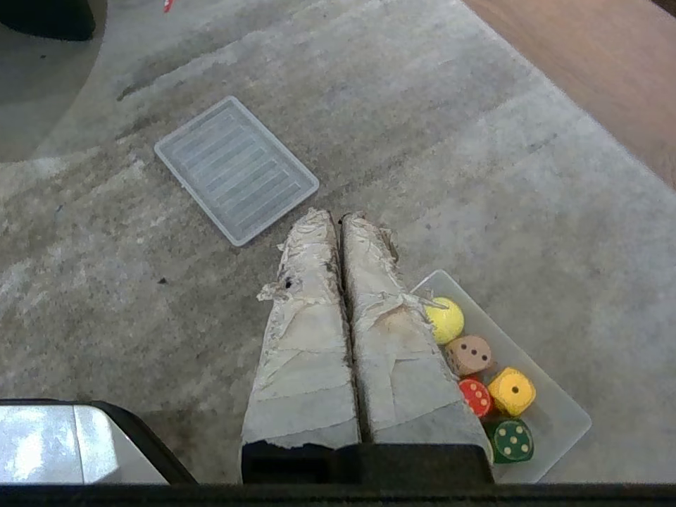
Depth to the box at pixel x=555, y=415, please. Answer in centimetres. 60.9cm
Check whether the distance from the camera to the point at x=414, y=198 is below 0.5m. no
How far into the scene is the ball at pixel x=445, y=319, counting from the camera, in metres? 0.637m
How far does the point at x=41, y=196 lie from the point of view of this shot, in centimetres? 77.7cm
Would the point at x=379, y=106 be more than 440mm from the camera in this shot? yes
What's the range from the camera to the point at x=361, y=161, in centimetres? 81.0cm
